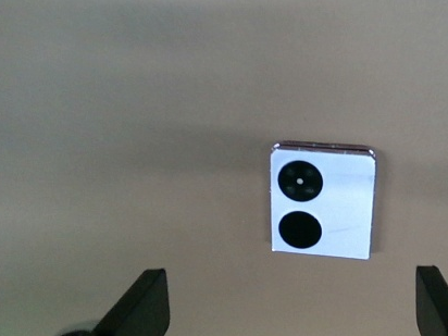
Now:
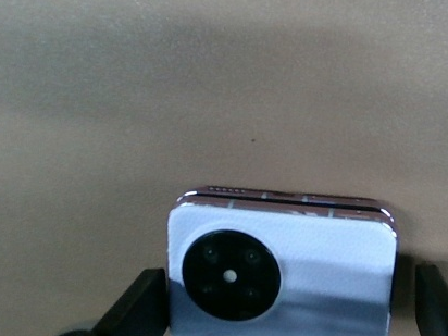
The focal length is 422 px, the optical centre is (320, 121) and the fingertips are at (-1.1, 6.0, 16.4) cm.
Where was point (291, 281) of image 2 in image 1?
[328, 183]
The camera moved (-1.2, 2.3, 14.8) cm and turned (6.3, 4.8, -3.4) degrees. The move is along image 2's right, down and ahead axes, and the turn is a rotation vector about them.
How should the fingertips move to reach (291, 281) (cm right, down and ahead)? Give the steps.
Match in image 1: (328, 183)
Lens distortion: small
Corrected for the turn = (328, 183) rotated by (-6.3, -4.8, 3.4) degrees = (287, 231)
Shift in y = 231 − 281 = -50 px
Pixels from centre = 231 − 121 = 110 px
Depth = (focal length × move down − pixels from centre × move ahead) / shift = (422 × 2.3 − 110 × 14.8) / (-50) = (970.6 − 1628) / (-50) = -657.4 / (-50) = 13.1 cm
Right of the camera = (x − centre x) × depth / focal length = (291 − 320) × 13.1 / 422 = -0.9 cm
Down from the camera = (y − centre y) × depth / focal length = (281 − 121) × 13.1 / 422 = 5.0 cm
Offset = (right, down, depth) − fingertips = (-0.9, 5.0, 13.1) − (-1.1, 6.0, 16.4) = (0.2, -1.0, -3.3) cm
Between the fingers? maybe
